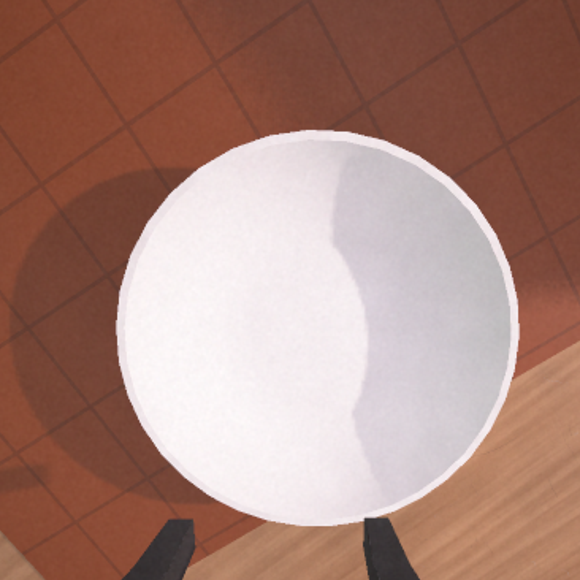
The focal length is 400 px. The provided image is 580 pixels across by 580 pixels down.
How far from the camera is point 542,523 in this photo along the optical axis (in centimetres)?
18.2

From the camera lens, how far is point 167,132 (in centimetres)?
17.9

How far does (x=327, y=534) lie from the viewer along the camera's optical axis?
0.188m

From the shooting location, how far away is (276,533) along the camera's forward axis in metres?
0.189

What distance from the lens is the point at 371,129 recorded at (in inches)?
6.86

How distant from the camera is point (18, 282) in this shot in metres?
0.186

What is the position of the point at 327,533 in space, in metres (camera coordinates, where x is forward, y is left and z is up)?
(0.188, -0.019, -0.125)

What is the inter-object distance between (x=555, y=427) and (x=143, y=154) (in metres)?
0.226

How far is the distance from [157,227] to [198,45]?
0.080m

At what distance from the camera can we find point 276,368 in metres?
0.178

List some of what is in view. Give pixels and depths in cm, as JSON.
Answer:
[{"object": "bowl", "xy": [317, 328], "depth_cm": 17.6}]

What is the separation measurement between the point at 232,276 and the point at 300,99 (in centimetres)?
7.7

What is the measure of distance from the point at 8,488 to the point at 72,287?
0.105 m

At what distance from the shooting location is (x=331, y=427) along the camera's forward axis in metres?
0.177

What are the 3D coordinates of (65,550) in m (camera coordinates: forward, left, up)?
(0.193, 0.112, -0.132)
